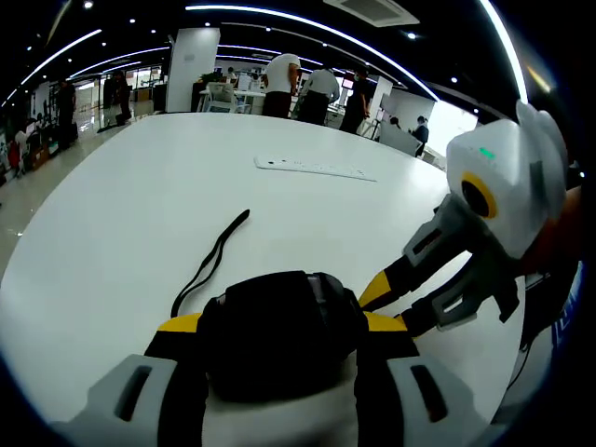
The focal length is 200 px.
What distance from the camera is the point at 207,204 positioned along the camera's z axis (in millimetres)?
230

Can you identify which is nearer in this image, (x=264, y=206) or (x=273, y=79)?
(x=264, y=206)

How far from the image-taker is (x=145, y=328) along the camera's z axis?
0.343ft

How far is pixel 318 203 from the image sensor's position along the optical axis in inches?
11.45

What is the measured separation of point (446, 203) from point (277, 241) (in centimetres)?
16.9

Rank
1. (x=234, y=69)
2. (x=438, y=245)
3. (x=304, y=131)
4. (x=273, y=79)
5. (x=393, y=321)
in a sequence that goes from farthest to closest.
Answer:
(x=234, y=69) → (x=273, y=79) → (x=304, y=131) → (x=438, y=245) → (x=393, y=321)

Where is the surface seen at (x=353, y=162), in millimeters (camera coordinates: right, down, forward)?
(183, -185, 513)

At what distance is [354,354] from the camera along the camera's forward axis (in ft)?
0.42

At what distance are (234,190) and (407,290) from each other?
242 millimetres

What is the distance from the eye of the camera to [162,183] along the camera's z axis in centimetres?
24.2

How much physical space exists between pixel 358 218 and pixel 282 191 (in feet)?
0.40

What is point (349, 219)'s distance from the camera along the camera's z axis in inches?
10.93

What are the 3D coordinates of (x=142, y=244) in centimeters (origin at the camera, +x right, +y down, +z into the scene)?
(-15.0, 1.7, 15.9)

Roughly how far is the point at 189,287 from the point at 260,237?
92 mm

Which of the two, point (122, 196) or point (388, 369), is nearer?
point (388, 369)

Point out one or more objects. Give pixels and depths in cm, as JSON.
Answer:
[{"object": "tape measure", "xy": [278, 358], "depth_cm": 6.8}]

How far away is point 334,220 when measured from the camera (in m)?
0.27

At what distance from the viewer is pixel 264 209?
0.25 metres
